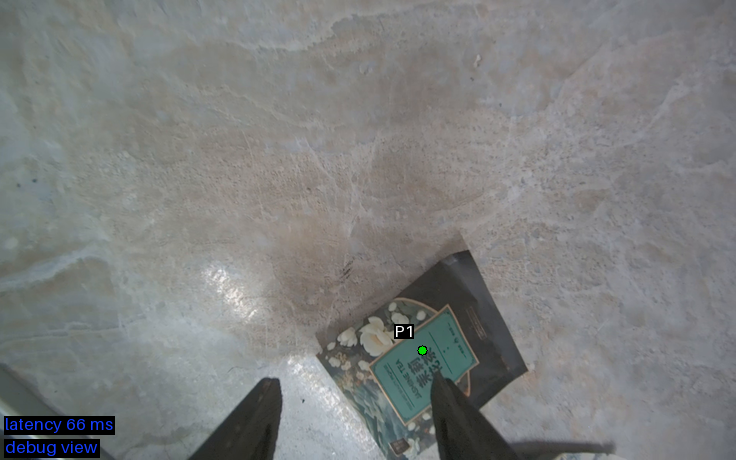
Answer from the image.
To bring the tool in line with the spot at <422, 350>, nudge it right.
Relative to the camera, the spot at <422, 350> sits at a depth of 13.1 cm.
